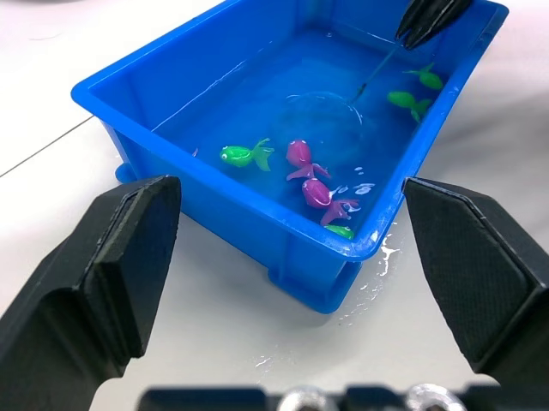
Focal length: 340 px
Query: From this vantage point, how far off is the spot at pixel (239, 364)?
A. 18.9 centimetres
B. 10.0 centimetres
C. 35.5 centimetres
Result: A. 18.9 centimetres
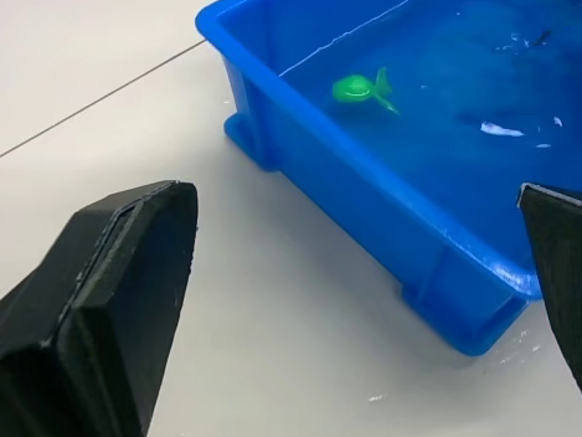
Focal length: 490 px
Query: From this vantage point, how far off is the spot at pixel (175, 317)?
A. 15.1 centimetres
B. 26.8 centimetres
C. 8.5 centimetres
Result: C. 8.5 centimetres
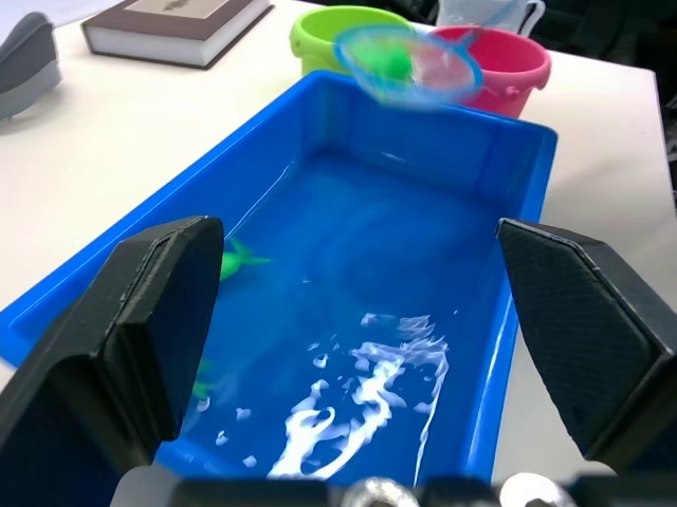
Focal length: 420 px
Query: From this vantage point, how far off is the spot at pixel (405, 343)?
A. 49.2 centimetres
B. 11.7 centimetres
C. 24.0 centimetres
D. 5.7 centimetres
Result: C. 24.0 centimetres
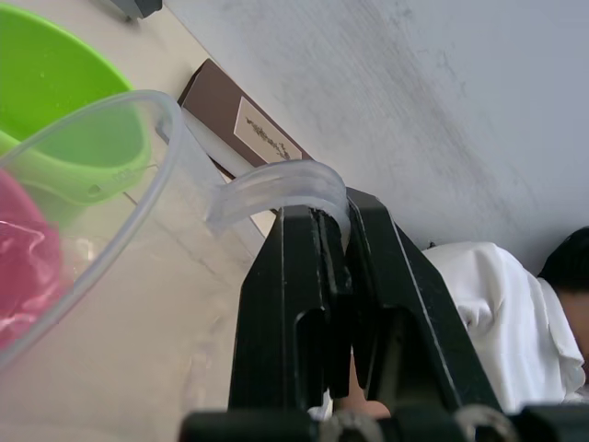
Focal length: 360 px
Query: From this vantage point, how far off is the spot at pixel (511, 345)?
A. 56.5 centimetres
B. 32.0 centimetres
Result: A. 56.5 centimetres
